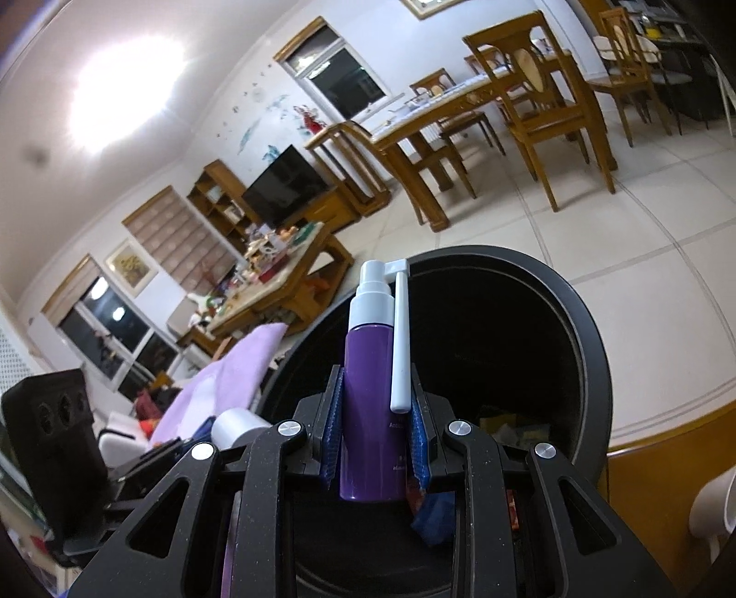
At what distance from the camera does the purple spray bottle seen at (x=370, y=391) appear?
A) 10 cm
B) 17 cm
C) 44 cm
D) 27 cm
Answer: A) 10 cm
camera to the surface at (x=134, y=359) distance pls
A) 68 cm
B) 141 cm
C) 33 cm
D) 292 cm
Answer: D) 292 cm
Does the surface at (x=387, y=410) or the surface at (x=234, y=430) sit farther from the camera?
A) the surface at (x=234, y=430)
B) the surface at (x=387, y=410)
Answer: A) the surface at (x=234, y=430)
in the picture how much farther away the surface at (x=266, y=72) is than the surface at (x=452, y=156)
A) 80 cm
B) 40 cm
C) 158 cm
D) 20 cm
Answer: A) 80 cm
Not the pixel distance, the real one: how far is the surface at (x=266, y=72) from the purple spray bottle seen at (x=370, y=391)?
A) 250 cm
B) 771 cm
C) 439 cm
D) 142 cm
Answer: C) 439 cm
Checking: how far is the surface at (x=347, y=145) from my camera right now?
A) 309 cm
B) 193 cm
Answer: A) 309 cm
